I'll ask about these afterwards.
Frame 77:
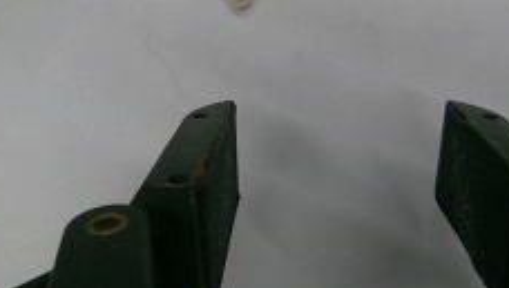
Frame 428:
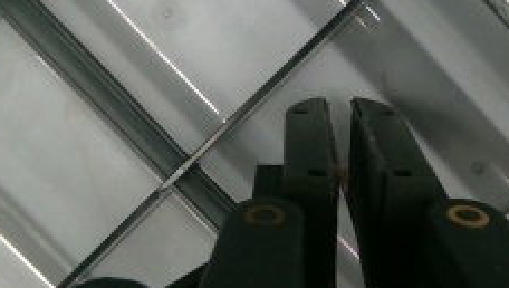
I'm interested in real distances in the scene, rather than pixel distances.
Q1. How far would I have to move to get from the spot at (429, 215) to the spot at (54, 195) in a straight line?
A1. 9.4 centimetres

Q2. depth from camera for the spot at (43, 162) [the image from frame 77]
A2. 12.5 centimetres

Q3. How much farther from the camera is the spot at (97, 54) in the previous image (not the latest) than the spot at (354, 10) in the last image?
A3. 3.0 centimetres

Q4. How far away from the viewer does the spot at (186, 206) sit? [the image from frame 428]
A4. 12.0 centimetres

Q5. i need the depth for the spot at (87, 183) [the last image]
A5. 12.4 centimetres

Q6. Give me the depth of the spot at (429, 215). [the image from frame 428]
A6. 6.7 centimetres

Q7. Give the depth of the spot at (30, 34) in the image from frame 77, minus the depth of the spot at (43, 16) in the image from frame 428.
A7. 2.3 centimetres

